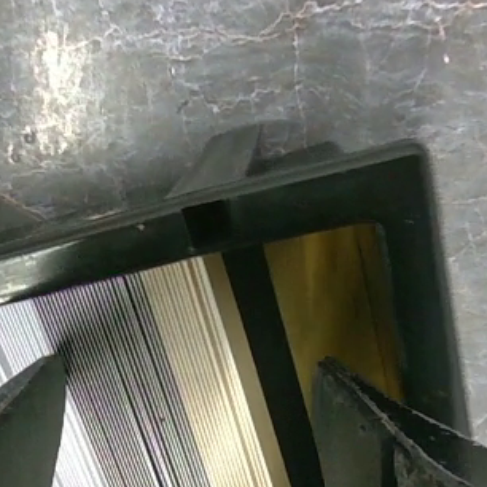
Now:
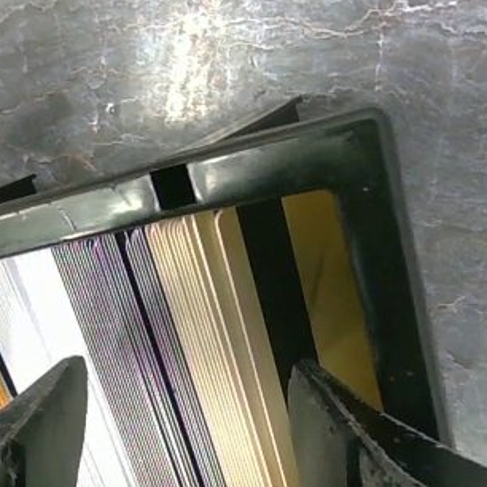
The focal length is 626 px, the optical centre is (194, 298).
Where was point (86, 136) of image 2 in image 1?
[2, 168]
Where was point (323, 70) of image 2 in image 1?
[244, 75]
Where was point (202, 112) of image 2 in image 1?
[125, 129]
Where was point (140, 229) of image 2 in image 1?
moved
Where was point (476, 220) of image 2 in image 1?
hidden
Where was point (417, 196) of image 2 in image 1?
hidden
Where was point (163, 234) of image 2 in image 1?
moved
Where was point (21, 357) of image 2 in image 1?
out of view
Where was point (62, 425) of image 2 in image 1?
on the gripper
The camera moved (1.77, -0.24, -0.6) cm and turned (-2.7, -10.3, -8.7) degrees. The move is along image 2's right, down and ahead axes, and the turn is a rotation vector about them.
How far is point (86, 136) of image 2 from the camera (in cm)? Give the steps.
Match in image 1: (2, 168)
Lens distortion: small
Corrected for the turn = (2, 168) rotated by (2.7, 10.3, 8.7) degrees = (141, 123)
Shift in x = 141 − 86 = 55 px
Pixels from centre = 141 − 194 = -53 px
Depth = (focal length × move right − pixels from centre × move ahead) / shift = (626 × 1.77 − (-53) × (-0.6)) / 55 = (1108.02 − 31.8) / 55 = 1076.22 / 55 = 19.6 cm
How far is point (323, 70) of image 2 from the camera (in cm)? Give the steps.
Match in image 1: (244, 75)
Lens distortion: small
Corrected for the turn = (244, 75) rotated by (2.7, 10.3, 8.7) degrees = (400, 52)
Shift in x = 400 − 323 = 77 px
Pixels from centre = 400 − 194 = 206 px
Depth = (focal length × move right − pixels from centre × move ahead) / shift = (626 × 1.77 − 206 × (-0.6)) / 77 = (1108.02 − (-123.6)) / 77 = 1231.62 / 77 = 16.0 cm
